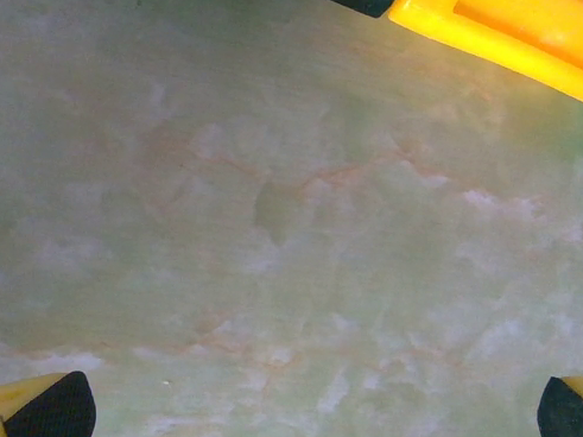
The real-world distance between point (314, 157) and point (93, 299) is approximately 0.08 metres.
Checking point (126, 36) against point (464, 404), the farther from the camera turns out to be point (464, 404).
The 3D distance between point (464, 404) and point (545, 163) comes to 0.10 metres.
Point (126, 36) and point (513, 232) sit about 0.16 metres from each other.
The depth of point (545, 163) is 0.19 metres.
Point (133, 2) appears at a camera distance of 0.14 metres.
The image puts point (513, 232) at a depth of 0.19 metres.
